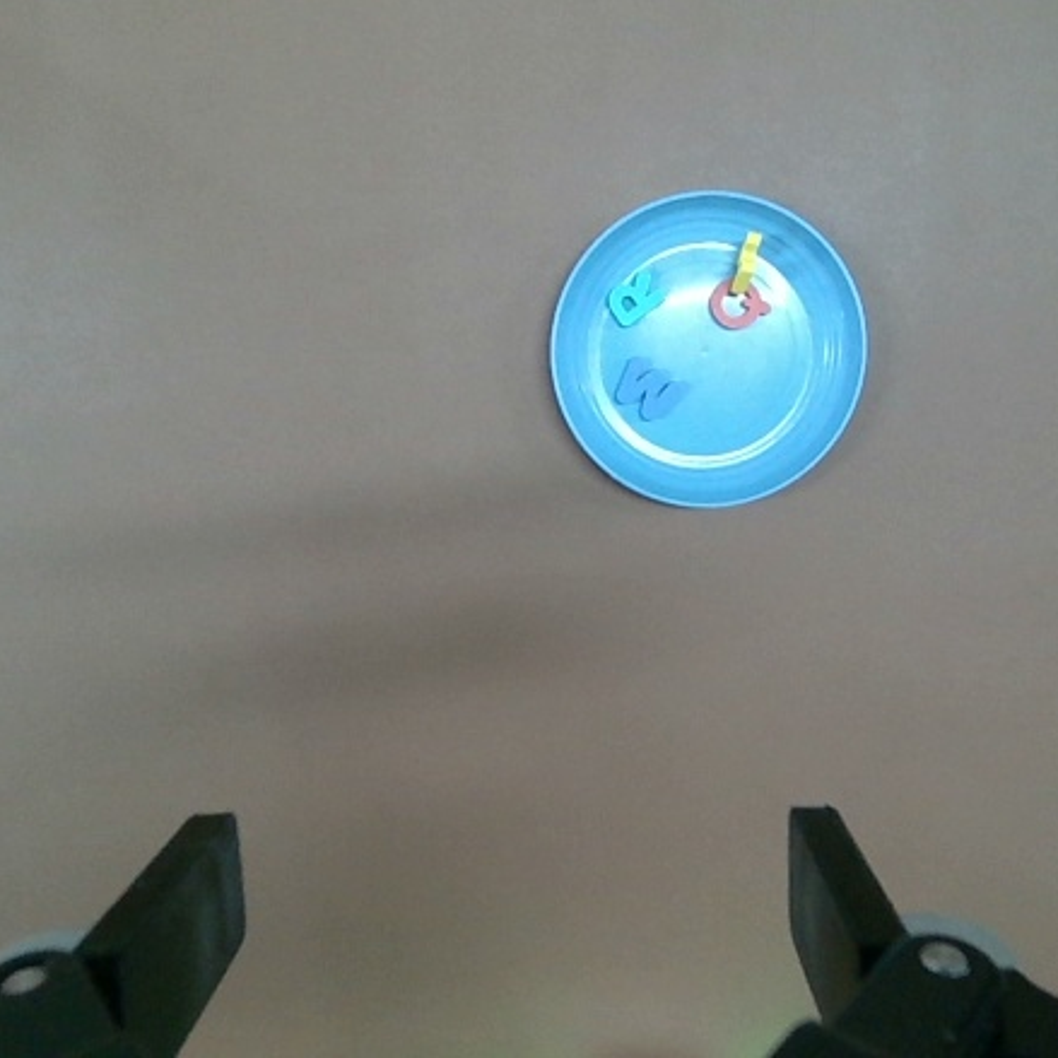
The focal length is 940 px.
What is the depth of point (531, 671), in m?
0.646
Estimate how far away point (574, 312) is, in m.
0.592
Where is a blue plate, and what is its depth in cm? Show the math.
Location: (704, 394)
Endpoints: (709, 191), (709, 507)
Size in pixels = 507 - 191 = 316 px
Physical size ≈ 19.8 cm
Depth = focal length · physical size / size in pixels = 940 · 19.8 / 316 = 58.9 cm
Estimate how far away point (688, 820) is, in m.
0.657
